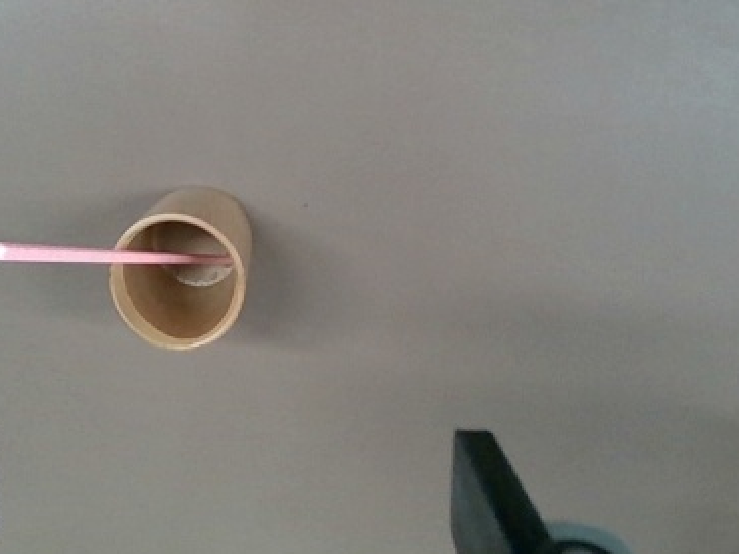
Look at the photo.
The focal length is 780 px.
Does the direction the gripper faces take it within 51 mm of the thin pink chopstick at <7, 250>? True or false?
false

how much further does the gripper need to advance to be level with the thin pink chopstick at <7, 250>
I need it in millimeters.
210 mm

